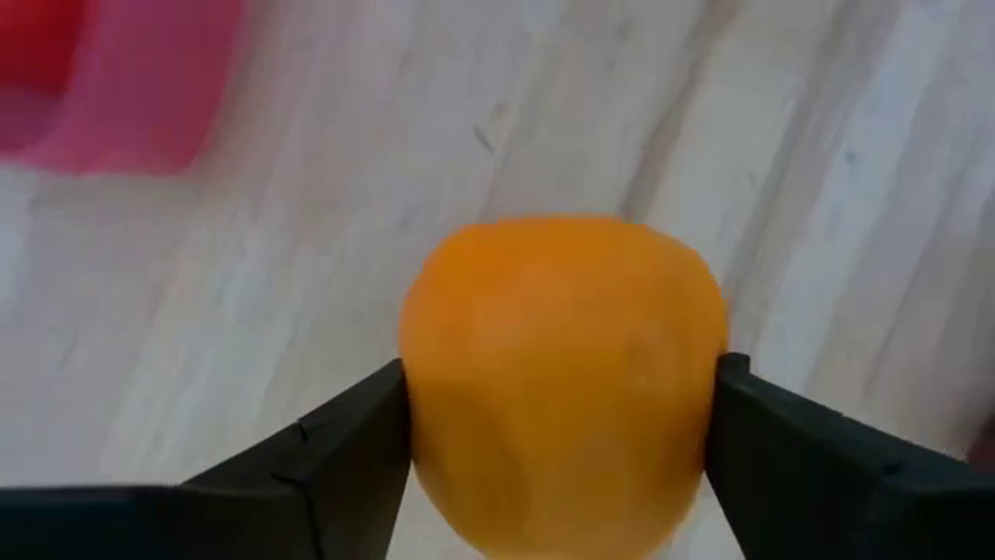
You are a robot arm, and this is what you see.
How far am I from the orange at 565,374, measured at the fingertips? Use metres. 0.024 metres
